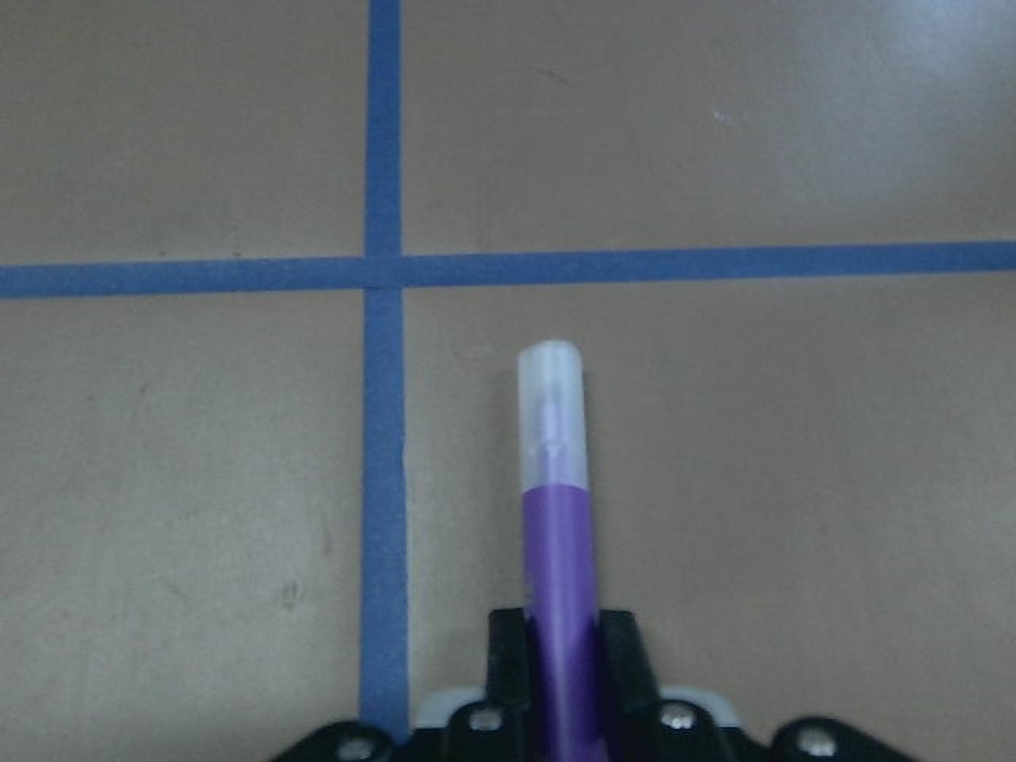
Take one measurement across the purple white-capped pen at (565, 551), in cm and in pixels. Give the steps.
Actual size ≈ 1.4 cm
Edge pixels: (526, 553), (592, 550)
Size in the image = √((592 − 526)² + (553 − 550)²) = 66 px
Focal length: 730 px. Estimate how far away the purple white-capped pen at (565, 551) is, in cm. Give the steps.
Depth = focal length × actual size / size in the image = 730 × 1.4 / 66 = 15.5 cm
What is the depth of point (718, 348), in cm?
19.2
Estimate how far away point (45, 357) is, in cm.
18.2
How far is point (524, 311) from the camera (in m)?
0.19
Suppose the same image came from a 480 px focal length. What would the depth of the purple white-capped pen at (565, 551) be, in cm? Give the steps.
Depth = focal length × actual size / size in the image = 480 × 1.4 / 66 = 10.2 cm
